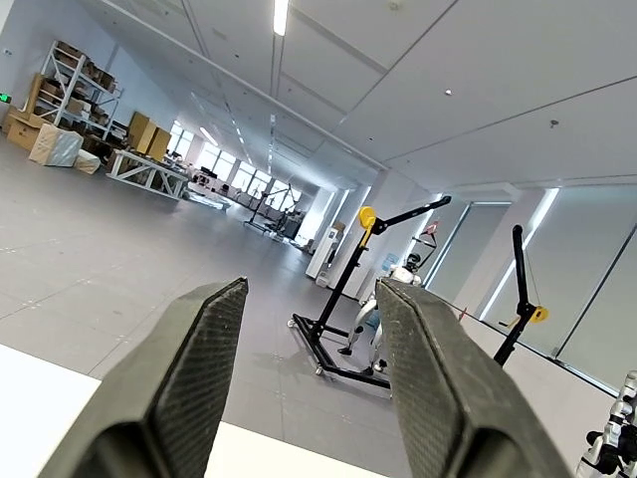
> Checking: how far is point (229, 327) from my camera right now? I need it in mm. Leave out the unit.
86
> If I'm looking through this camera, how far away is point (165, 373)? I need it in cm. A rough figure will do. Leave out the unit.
6
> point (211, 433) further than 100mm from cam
No.
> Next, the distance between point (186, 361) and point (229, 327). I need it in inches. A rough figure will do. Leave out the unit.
1
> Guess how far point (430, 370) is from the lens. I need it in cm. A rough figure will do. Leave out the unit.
6
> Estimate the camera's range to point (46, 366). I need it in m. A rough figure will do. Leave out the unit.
0.39
